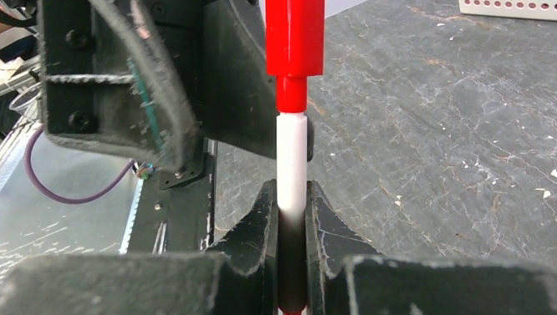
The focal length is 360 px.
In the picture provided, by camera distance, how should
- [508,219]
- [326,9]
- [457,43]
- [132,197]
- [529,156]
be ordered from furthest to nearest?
[326,9] → [132,197] → [457,43] → [529,156] → [508,219]

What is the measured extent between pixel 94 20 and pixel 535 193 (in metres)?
0.354

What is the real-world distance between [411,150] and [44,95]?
0.353 m

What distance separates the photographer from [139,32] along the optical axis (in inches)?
4.12

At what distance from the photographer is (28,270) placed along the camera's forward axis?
0.037 metres

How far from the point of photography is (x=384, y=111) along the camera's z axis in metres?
0.457

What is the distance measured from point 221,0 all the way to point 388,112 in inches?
13.72

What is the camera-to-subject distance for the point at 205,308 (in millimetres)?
32

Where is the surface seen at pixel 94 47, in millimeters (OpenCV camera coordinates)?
(-68, -41, 135)

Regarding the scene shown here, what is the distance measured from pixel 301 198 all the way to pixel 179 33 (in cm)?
9.7

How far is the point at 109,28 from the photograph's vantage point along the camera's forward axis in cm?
12.6

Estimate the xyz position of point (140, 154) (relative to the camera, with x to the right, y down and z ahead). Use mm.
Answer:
(-41, -1, 109)

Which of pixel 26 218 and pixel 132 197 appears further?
pixel 26 218

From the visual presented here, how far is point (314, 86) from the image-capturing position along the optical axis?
55.6 centimetres

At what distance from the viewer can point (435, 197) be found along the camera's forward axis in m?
0.346

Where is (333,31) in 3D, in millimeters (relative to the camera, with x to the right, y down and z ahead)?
(101, -231, 651)

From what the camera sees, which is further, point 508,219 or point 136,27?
point 508,219

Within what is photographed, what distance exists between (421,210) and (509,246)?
0.080 metres

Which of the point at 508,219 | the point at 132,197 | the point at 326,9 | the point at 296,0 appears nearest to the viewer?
the point at 296,0

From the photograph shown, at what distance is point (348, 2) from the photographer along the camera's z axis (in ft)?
2.461

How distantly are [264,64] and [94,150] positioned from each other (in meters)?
0.064

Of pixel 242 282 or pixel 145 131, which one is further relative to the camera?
pixel 145 131

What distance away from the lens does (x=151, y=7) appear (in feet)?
0.491
